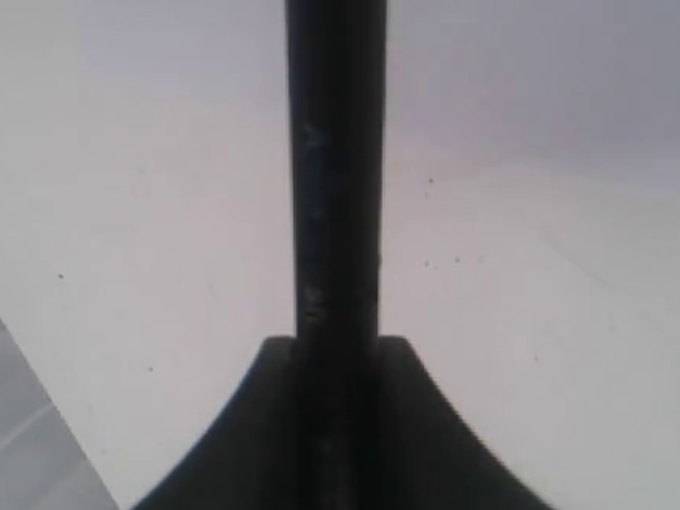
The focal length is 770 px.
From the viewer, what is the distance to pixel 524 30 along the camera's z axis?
0.14 meters

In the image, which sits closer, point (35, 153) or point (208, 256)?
point (208, 256)

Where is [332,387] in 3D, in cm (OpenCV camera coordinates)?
(-0.1, 1.7, 9.9)

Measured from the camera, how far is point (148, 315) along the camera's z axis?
26.4cm

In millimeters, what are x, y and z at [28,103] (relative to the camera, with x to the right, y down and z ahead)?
(-100, -49, 244)

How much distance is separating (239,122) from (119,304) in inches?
4.20

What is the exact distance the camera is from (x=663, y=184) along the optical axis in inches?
5.56

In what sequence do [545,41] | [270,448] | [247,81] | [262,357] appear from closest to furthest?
1. [270,448]
2. [262,357]
3. [545,41]
4. [247,81]

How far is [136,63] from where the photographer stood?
20.5cm

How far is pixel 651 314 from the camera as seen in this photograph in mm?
156

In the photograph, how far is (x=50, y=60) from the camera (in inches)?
8.89

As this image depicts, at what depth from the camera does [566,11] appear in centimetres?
13.5

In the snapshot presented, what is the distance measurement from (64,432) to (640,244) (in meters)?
0.33

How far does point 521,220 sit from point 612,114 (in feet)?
0.10

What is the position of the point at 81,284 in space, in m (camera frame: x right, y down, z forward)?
(-0.094, 0.011, 0.281)

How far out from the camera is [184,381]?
0.890 feet

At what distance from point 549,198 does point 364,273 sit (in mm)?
74

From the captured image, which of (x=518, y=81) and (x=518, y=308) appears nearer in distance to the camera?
(x=518, y=81)

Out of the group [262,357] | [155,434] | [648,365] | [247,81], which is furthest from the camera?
[155,434]

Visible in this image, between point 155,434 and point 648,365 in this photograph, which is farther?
point 155,434

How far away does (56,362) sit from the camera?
32.6 cm

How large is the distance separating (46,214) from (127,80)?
0.271ft

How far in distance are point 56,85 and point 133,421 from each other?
14.2 cm
